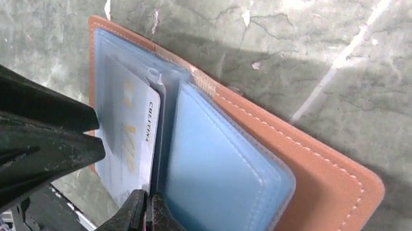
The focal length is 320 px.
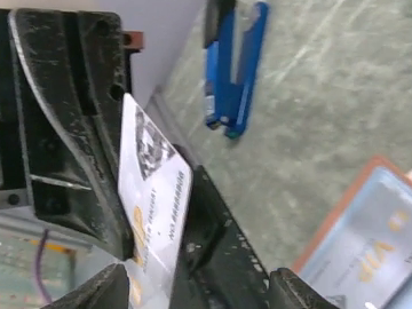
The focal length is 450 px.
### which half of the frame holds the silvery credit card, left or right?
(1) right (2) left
1

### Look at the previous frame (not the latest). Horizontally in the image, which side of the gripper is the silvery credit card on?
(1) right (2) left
2

